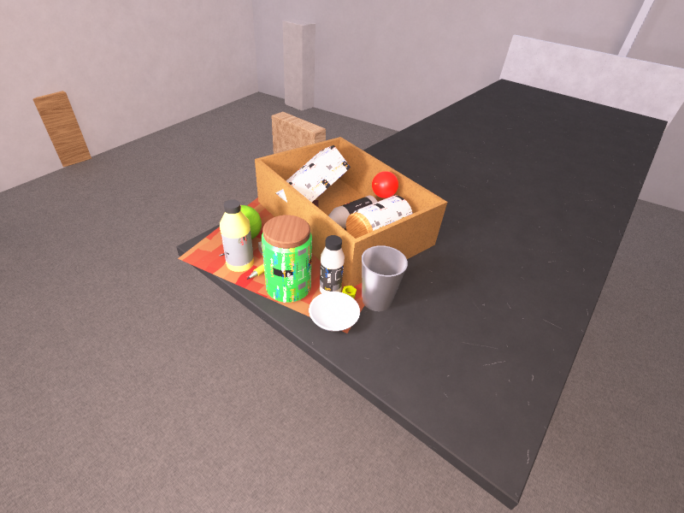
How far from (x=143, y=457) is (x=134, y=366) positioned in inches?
15.09

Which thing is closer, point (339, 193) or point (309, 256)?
point (309, 256)

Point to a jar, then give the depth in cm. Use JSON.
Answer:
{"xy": [287, 257], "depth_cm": 65.5}

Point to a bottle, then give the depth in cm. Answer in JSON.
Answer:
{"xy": [332, 265], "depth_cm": 70.1}

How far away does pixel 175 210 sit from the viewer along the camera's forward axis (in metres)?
2.35

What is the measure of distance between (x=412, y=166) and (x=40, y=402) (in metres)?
1.57

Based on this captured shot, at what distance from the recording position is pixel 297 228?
669 millimetres

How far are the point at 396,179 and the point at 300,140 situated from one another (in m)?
1.53

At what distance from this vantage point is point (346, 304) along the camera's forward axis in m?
0.73

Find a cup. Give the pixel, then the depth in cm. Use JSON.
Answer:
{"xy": [381, 285], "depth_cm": 67.5}

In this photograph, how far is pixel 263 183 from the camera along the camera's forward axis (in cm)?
92.3

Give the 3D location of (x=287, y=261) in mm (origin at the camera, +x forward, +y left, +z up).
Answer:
(661, 94, -8)

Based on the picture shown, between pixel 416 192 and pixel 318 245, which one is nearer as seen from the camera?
pixel 318 245

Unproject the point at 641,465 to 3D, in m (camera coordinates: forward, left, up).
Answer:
(1.377, -1.080, -0.754)

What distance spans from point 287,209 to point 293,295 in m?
0.24

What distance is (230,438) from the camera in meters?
1.35

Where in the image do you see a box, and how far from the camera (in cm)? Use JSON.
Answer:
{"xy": [318, 173], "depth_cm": 87.3}

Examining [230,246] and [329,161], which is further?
[329,161]

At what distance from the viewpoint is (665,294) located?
2.08 m

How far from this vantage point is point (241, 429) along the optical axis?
1377 millimetres

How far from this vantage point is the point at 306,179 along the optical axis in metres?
0.87
